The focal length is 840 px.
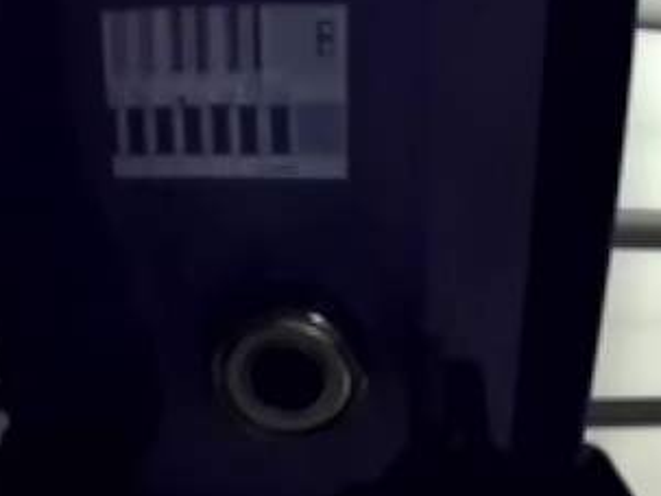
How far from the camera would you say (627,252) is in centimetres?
18.1

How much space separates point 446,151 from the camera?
0.168 m

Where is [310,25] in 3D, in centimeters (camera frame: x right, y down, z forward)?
(-0.4, -4.3, 16.0)

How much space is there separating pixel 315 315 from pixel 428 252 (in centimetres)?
2.8

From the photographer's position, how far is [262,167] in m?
0.173

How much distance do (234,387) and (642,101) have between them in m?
0.107

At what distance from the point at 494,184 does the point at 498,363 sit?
0.043 meters

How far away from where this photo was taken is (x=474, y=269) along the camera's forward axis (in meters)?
0.178

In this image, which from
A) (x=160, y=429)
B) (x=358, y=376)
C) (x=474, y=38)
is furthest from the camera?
(x=160, y=429)

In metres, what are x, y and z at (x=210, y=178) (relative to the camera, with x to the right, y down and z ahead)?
(-0.025, -0.015, 0.175)

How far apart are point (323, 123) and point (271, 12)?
0.99 inches

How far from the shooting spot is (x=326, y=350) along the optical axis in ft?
0.577

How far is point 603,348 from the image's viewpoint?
7.53 inches

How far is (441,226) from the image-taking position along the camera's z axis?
17.5cm

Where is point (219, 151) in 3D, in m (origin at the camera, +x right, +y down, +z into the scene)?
(-0.023, -0.020, 0.172)

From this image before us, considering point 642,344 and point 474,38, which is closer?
point 474,38

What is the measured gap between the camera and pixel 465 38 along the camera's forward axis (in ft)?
0.520

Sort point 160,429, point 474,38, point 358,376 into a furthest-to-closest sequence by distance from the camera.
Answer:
point 160,429
point 358,376
point 474,38

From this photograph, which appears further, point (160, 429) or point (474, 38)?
point (160, 429)

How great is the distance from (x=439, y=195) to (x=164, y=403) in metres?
0.084

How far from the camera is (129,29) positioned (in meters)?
0.163

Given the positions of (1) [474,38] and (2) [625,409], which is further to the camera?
(2) [625,409]

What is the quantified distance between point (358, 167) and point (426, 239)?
21 mm
